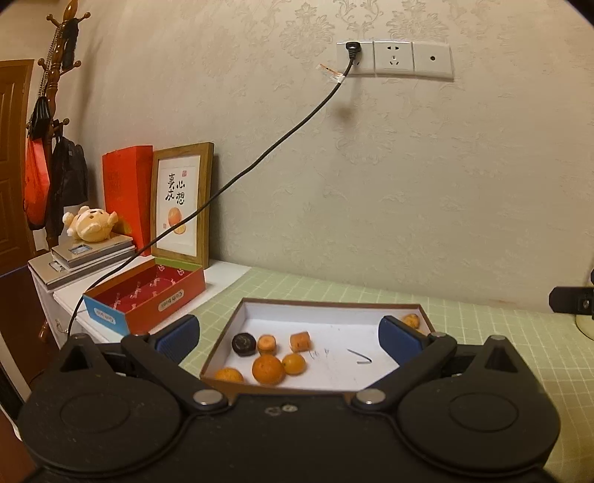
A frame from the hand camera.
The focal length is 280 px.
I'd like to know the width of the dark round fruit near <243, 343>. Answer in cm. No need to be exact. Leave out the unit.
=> 4
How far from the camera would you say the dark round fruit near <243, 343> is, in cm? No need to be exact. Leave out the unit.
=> 41
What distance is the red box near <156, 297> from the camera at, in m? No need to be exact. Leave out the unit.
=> 0.47
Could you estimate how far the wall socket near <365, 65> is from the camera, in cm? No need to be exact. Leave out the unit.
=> 49
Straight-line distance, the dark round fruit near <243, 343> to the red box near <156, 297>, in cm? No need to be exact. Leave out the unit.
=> 20
